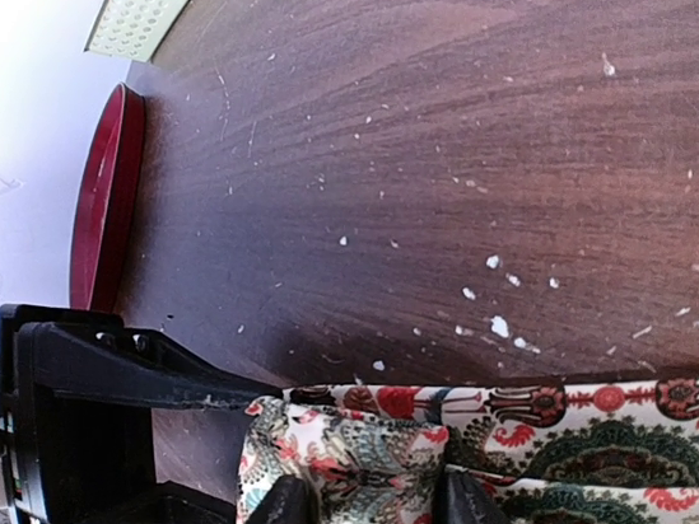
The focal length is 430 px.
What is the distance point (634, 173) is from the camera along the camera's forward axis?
7.5cm

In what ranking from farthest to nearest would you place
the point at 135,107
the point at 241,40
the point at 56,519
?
the point at 135,107, the point at 241,40, the point at 56,519

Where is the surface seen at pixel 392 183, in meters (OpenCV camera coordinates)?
(0.013, -0.023, 0.126)

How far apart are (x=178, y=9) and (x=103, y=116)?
20.7 centimetres

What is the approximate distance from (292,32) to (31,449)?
0.204m

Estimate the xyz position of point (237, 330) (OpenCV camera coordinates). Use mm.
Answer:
(-49, 30, 185)

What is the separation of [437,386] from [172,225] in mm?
220

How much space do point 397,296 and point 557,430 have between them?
0.058 meters

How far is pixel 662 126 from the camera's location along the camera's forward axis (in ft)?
0.231

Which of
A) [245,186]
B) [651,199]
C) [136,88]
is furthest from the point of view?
[136,88]

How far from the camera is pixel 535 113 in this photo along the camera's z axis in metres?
0.094

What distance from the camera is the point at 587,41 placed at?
8.4 centimetres

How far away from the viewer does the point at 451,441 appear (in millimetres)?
91

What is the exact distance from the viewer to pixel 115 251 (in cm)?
35.0

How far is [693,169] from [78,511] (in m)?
0.203

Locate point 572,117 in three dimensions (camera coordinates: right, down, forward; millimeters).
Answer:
(51, -33, 86)

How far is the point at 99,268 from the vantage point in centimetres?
34.5

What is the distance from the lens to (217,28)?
0.271 metres

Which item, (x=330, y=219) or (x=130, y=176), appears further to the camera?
(x=130, y=176)

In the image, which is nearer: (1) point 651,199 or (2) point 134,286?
(1) point 651,199

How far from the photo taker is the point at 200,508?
13.9 cm

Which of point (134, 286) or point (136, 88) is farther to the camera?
point (136, 88)

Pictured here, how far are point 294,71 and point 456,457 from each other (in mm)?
164
